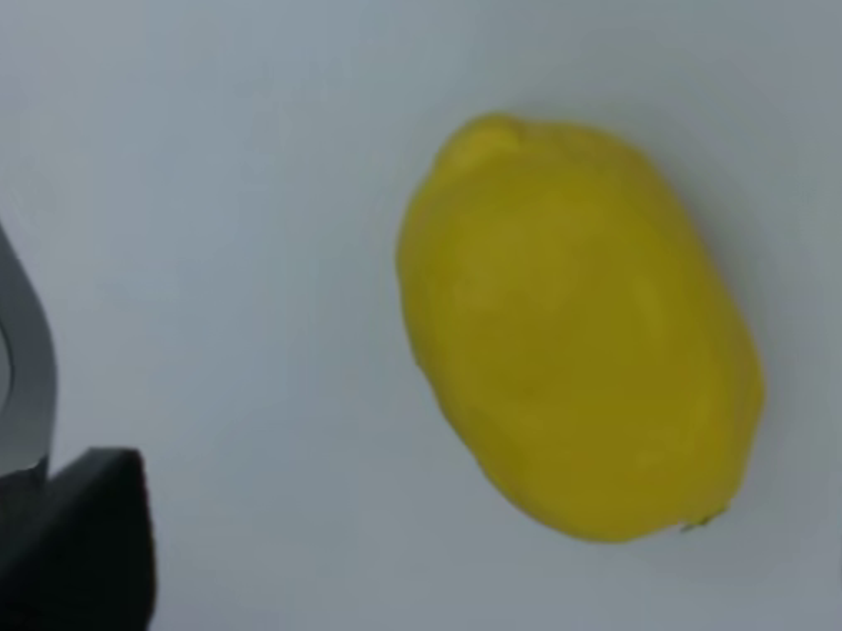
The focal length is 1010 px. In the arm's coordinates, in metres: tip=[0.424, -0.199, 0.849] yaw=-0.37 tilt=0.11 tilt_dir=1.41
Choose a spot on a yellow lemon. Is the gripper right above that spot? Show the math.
Yellow lemon: at (582, 332)
Going straight down, the gripper lands at: (479, 304)
Gap right in the image ≈ 0.018 m
Gap up in the image ≈ -0.006 m
Image right, in the arm's axes = (cos(yaw), sin(yaw)) = (cos(-0.37), sin(-0.37)) = (0.932, -0.362)
Image up, in the arm's axes = (-sin(yaw), cos(yaw)) = (0.362, 0.932)
Move = gap right × image right + gap up × image up = 0.018 × (0.932, -0.362) + (-0.006) × (0.362, 0.932) = (0.015, -0.012) m
New position = tip + move = (0.424, -0.199) + (0.015, -0.012) = (0.439, -0.211) m
Distance to move = √(0.015² + (-0.012)²) = 0.019 m
Lined up (within 0.02 m)? 0.019 < 0.02, so yes
